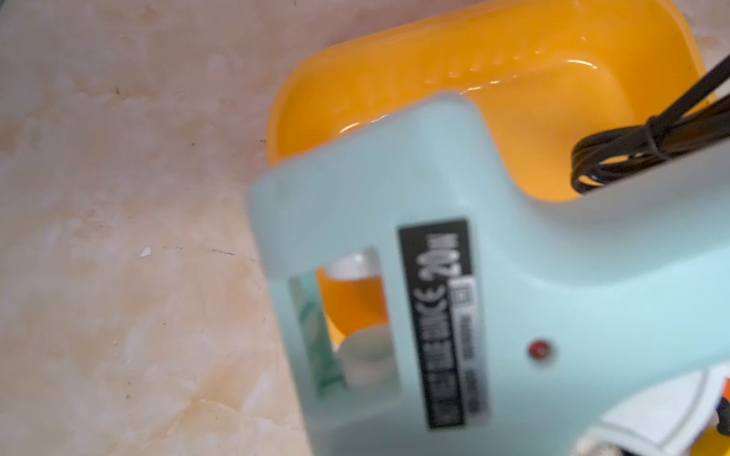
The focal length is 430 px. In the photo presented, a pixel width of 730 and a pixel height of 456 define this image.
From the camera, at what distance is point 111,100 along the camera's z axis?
315mm

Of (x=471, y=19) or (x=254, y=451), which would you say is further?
(x=254, y=451)

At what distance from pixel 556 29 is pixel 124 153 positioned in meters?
0.287

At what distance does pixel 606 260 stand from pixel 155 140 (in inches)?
12.19

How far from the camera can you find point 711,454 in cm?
20.8

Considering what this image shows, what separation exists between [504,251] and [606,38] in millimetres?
280

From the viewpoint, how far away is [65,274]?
0.980ft

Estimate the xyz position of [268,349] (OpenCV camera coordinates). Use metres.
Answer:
(-0.058, 0.073, 0.280)

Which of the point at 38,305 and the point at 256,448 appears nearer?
the point at 256,448

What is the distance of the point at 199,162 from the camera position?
11.93 inches

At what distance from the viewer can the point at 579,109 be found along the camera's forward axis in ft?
0.922

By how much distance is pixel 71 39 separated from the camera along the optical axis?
1.060 ft

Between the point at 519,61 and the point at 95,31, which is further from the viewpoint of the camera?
the point at 95,31

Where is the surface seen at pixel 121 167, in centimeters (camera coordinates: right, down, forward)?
(-15.2, -3.5, 30.7)

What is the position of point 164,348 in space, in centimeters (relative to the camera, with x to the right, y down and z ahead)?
(-12.1, 7.1, 28.6)

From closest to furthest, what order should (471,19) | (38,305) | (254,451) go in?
(471,19)
(254,451)
(38,305)

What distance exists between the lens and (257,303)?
285mm

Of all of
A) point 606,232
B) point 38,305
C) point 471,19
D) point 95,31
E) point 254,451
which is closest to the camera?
point 606,232

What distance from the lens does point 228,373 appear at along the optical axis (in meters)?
0.280

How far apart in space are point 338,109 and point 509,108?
117 mm

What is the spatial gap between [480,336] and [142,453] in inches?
11.48

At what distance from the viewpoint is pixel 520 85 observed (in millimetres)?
287

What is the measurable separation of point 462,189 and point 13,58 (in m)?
0.370
